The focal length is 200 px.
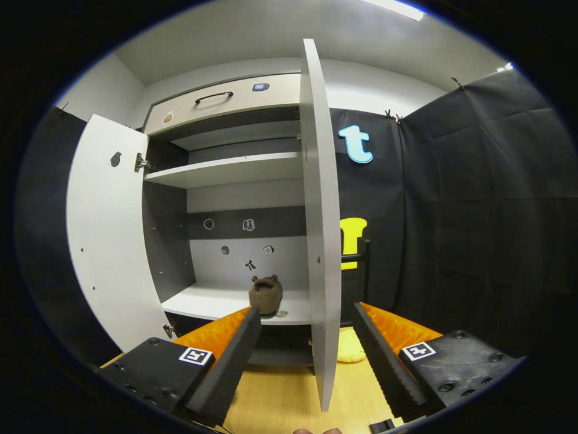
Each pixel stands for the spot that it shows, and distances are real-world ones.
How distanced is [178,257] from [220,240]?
0.622ft

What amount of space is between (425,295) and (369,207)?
66.9 centimetres

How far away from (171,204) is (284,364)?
72.0cm

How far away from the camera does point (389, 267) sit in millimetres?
1018

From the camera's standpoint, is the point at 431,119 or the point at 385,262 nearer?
the point at 431,119

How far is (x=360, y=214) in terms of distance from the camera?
101.7 centimetres

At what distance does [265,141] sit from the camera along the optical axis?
2.303 feet

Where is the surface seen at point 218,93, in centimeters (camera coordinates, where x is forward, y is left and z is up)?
(40.4, 20.3, 38.6)

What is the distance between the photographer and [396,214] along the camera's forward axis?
1015mm

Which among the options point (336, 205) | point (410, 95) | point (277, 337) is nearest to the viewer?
point (336, 205)

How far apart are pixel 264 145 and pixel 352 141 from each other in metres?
0.585

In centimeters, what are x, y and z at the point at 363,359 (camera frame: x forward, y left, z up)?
(50.6, -27.7, -62.6)

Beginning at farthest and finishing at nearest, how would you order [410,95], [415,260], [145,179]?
1. [410,95]
2. [415,260]
3. [145,179]

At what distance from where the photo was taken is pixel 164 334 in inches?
16.03

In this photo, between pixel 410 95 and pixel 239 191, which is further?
pixel 410 95

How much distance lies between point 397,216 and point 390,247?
0.217m

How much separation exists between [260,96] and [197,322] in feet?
2.664

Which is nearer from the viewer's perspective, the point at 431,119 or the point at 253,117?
the point at 253,117

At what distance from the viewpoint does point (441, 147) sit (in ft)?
2.245

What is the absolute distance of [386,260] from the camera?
1.018 m

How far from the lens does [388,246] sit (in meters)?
1.017

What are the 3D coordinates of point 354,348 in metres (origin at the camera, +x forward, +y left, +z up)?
(0.551, -0.246, -0.582)

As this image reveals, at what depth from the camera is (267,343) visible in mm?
530
